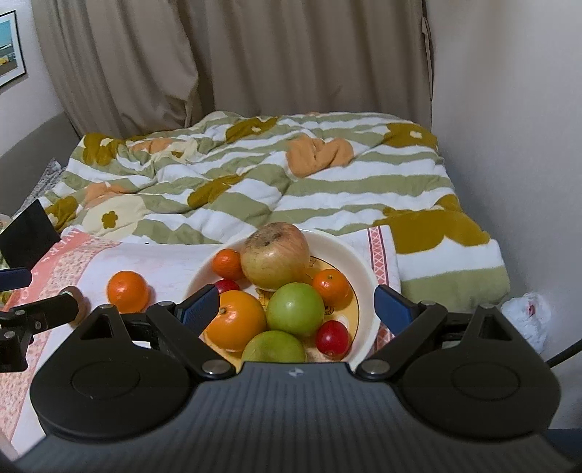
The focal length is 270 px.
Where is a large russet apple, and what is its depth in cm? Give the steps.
Pixel: (274, 254)
Opposite edges: (241, 267), (308, 245)
Apparent span = √((308 − 241)² + (267 − 245)²) = 71 px
Real span ≈ 6.9 cm
Depth = focal length × real span ÷ apparent span = 270 × 6.9 ÷ 71 = 26.2 cm
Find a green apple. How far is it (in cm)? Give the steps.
Pixel: (294, 309)
Opposite edges: (269, 301), (324, 317)
Apparent span = √((324 − 269)² + (317 − 301)²) = 57 px
Real span ≈ 5.0 cm
Depth = focal length × real span ÷ apparent span = 270 × 5.0 ÷ 57 = 23.7 cm
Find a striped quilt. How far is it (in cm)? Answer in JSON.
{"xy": [255, 188], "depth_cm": 71.4}
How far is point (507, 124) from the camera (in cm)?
52.5
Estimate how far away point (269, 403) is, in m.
0.046
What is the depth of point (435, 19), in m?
0.750
